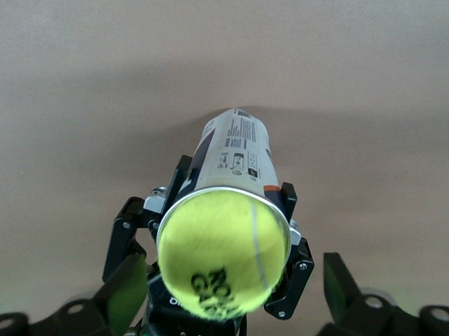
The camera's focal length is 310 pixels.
Prompt: How far up or down in the gripper frame must the TCP shift to be aligned with the can at (232, 159)?
Response: 1.9 inches up

Prompt: How far the fingers are from the yellow-green tennis ball at (222, 242)?
Response: ~0.6 inches

Prompt: How far left/right must the TCP travel to sit in line with the can at (232, 159)?
Response: 0.1 inches to the left

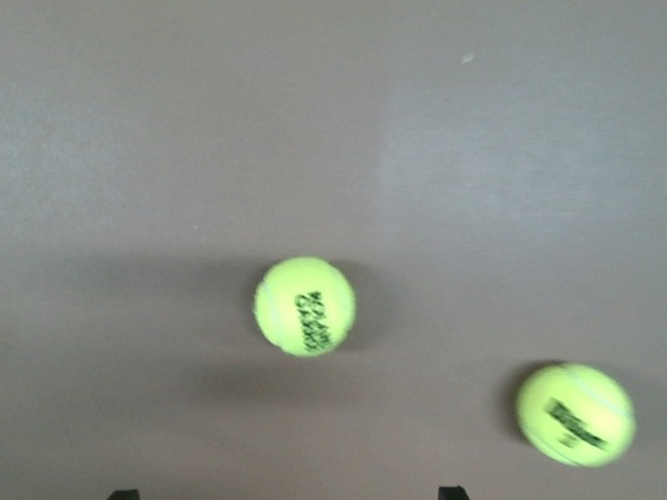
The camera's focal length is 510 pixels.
Prompt: How far the fingers are from the yellow-green tennis ball at (573, 409)?
Response: ~9.2 inches

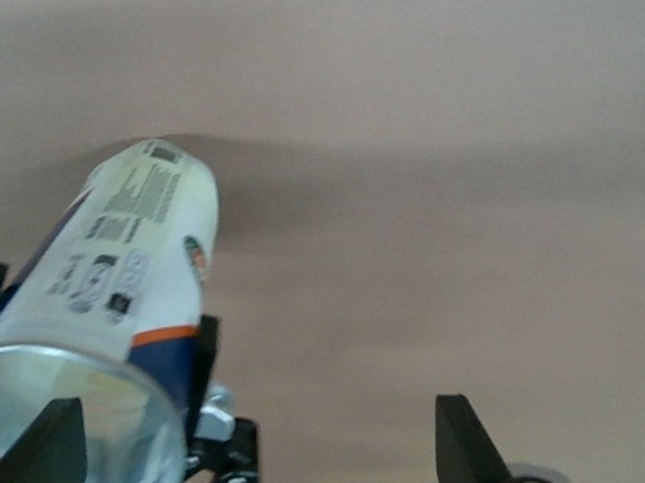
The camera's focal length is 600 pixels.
Prompt: How far the fingers are from the can at (96, 324)?
Response: ~2.0 inches

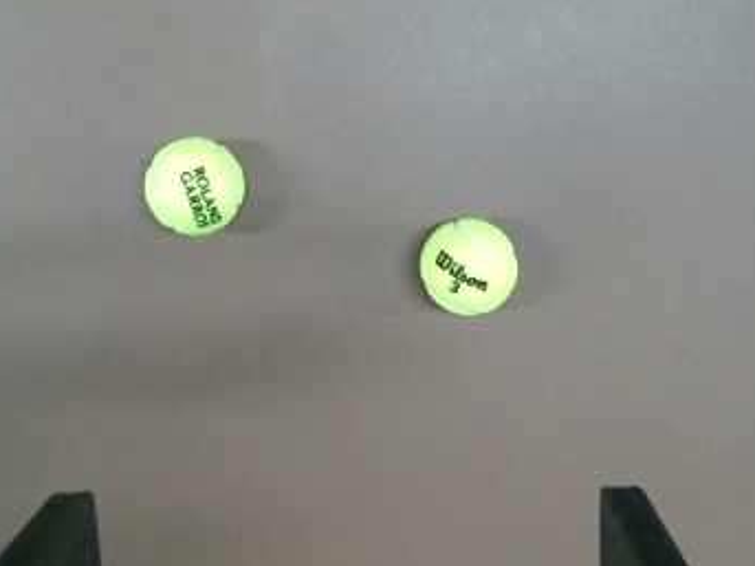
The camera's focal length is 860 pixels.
Prompt: How far the fingers are from the yellow-green tennis ball at (192, 177)?
Response: ~17.0 inches

